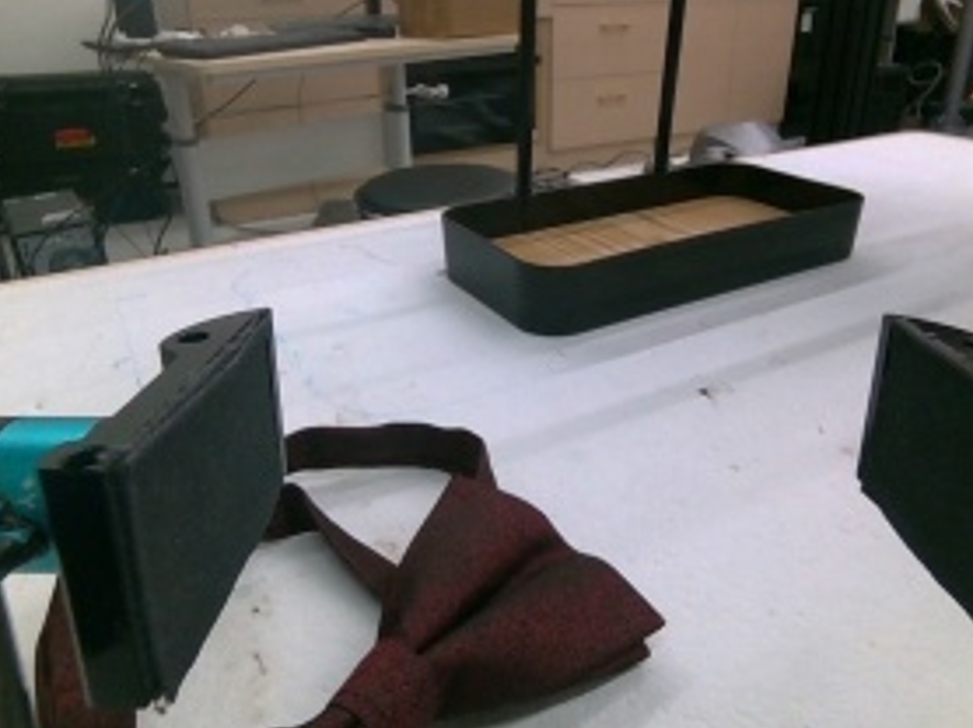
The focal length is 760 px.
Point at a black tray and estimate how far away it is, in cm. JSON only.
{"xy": [617, 285], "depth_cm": 30.8}
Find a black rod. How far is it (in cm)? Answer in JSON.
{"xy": [673, 36], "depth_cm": 41.0}
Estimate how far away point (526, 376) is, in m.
0.277
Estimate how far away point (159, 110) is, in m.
2.408
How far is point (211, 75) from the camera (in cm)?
128.7
